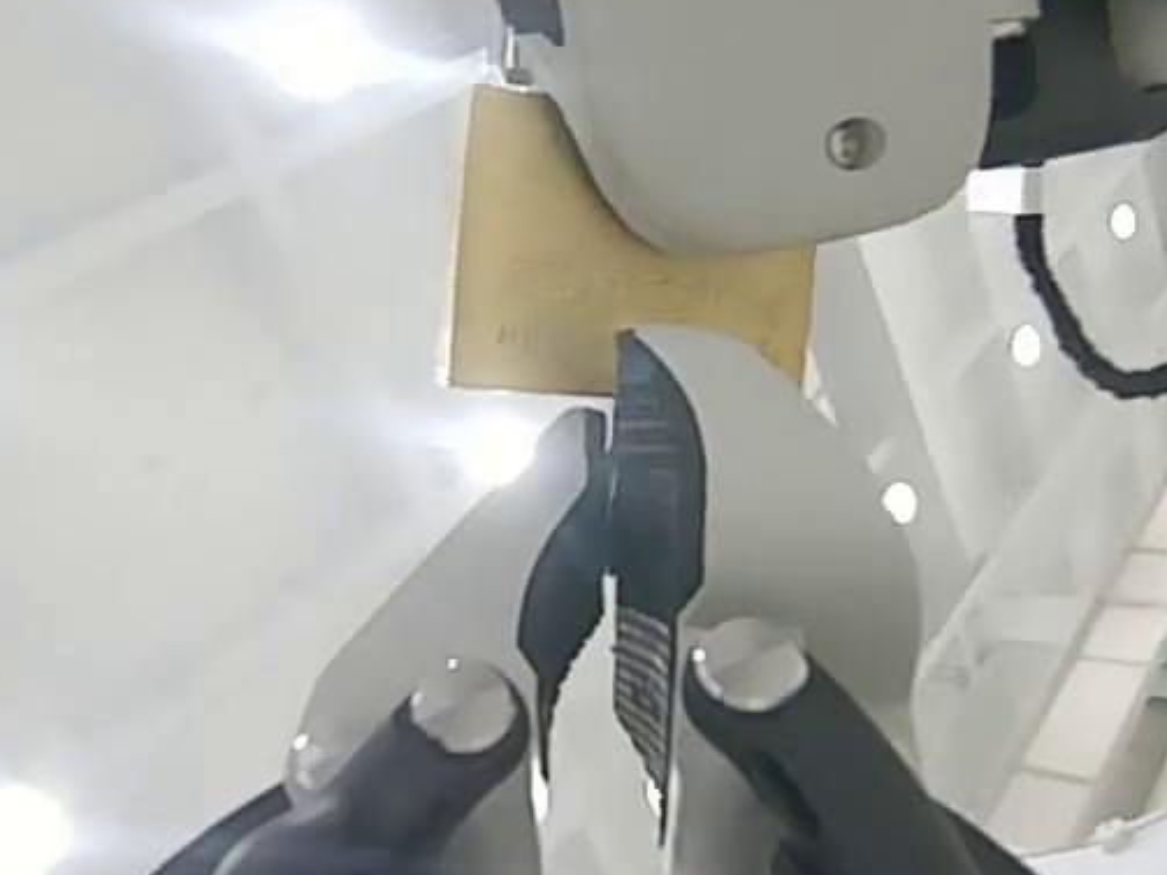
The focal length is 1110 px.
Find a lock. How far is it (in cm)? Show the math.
Position in the image: (539, 254)
Endpoints: (456, 235), (813, 262)
Size in pixels = √((813 − 456)² + (262 − 235)²) = 358 px
Real size ≈ 4.1 cm
Depth = focal length × real size ÷ size in pixels = 1110 × 4.1 ÷ 358 = 12.7 cm
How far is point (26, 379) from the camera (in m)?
3.395
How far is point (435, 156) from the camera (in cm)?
413.3
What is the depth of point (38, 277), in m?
3.390
